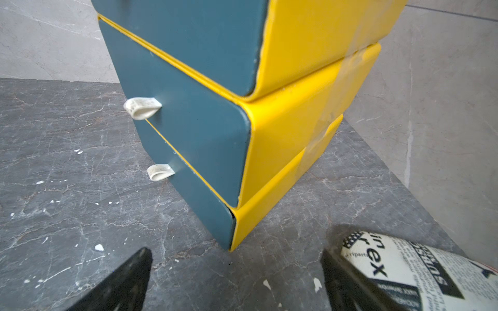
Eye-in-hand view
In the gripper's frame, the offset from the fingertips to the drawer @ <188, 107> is 3.0 cm left, 6.6 cm up and 3.9 cm forward.
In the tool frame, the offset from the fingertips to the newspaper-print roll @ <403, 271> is 13.5 cm right, 5.6 cm down and 2.8 cm forward.
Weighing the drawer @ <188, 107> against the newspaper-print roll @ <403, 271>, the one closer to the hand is the drawer.
